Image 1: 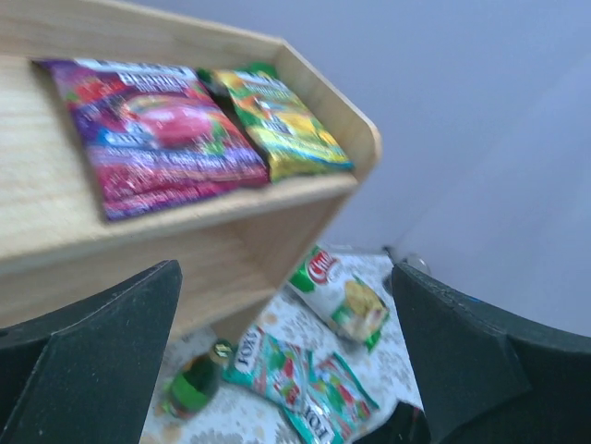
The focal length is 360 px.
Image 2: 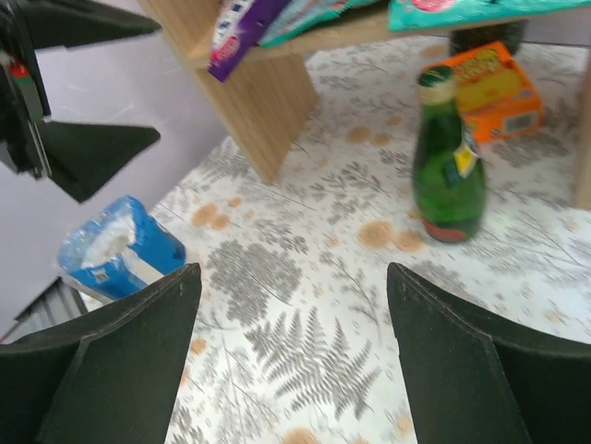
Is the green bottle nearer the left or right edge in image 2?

right

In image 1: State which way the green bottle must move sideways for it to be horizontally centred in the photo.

right

